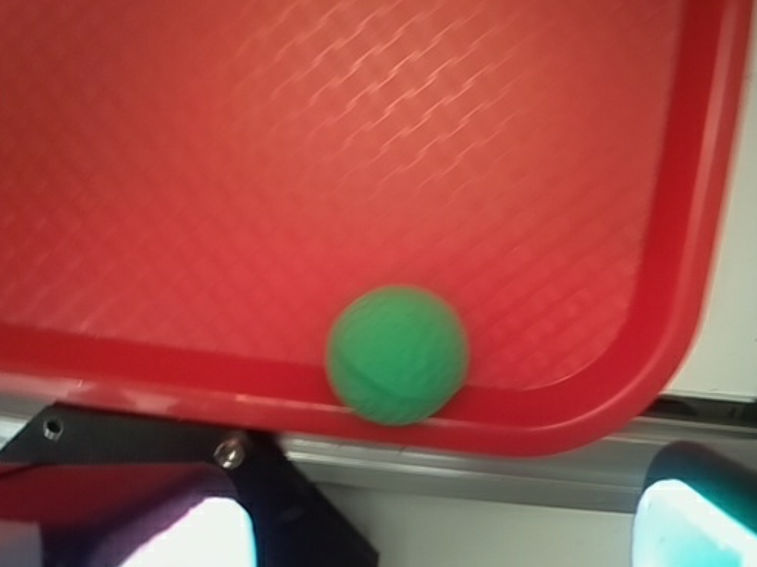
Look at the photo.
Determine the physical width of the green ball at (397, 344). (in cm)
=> About 4.0 centimeters across.
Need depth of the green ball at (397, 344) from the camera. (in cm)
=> Approximately 13.7 centimeters.
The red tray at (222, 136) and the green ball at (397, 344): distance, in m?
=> Around 0.086 meters, point to point.
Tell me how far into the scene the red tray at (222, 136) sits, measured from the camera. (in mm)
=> Close to 156 millimeters.
